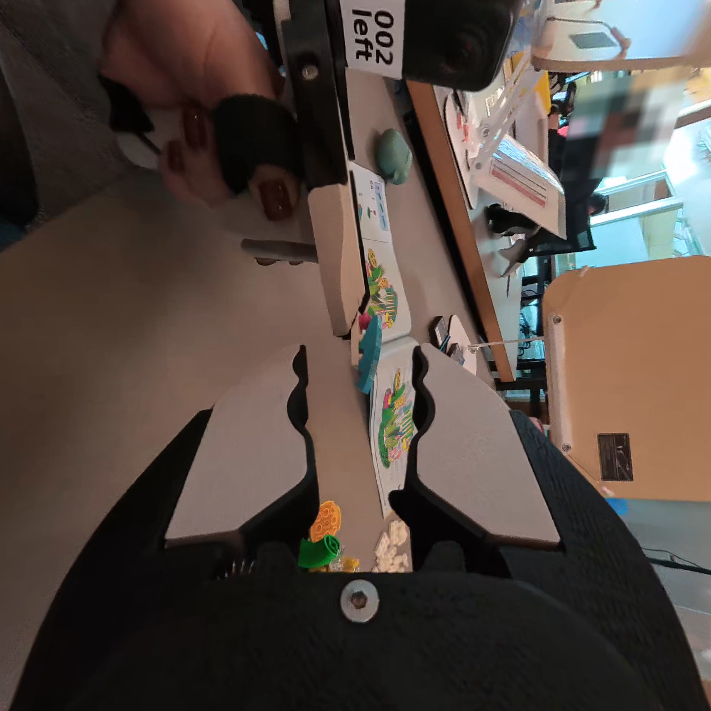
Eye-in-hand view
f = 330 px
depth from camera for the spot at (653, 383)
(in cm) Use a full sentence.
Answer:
The depth of the spot at (653, 383) is 46.6 cm.
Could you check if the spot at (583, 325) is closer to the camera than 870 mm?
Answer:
yes
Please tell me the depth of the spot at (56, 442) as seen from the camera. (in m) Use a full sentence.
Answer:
The camera is separated from the spot at (56, 442) by 0.148 m.
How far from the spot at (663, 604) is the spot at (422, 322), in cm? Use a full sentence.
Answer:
The real-world distance between the spot at (422, 322) and the spot at (663, 604) is approximately 45.8 cm.
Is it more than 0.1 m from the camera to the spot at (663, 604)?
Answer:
no
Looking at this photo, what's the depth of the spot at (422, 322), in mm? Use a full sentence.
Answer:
The distance between the lens and the spot at (422, 322) is 497 mm.
